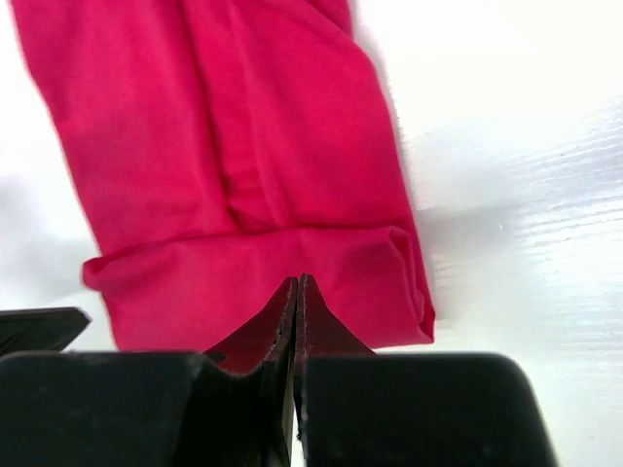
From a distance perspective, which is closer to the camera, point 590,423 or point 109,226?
point 590,423

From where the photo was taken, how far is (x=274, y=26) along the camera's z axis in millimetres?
185

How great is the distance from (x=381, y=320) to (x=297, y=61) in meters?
0.135

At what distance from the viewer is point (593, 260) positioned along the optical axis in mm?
170

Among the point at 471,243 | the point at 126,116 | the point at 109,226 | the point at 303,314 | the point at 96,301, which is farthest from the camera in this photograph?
the point at 96,301

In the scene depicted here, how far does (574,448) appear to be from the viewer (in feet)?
0.644

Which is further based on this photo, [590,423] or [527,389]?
[590,423]

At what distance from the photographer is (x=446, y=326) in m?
0.203

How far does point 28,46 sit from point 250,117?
0.561ft

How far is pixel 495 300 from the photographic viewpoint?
0.190 metres

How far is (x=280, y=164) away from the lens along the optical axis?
0.203 meters

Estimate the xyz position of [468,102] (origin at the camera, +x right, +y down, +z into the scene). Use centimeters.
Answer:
(6.9, -6.0, 17.1)

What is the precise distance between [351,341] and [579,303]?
147 mm

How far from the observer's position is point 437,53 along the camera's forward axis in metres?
0.170

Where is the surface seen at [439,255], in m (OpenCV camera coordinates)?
(0.064, 0.010, 0.194)

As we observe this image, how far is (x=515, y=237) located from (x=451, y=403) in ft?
0.558

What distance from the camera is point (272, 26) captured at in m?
0.185

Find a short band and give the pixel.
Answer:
[195, 287]
